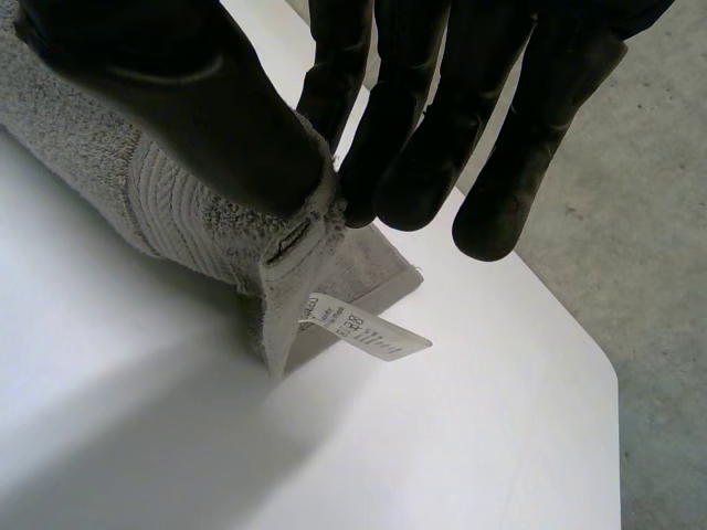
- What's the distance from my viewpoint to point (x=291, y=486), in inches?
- Point (x=291, y=486) sits about 8.6 inches away.
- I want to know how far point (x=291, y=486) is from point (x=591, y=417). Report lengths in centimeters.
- Straight line: 44.1 centimeters.
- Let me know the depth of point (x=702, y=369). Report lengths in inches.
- Roughly 24.9 inches.
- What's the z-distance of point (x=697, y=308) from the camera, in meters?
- Approximately 0.616 meters.
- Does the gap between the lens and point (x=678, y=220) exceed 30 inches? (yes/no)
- no
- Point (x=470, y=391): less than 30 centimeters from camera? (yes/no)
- no
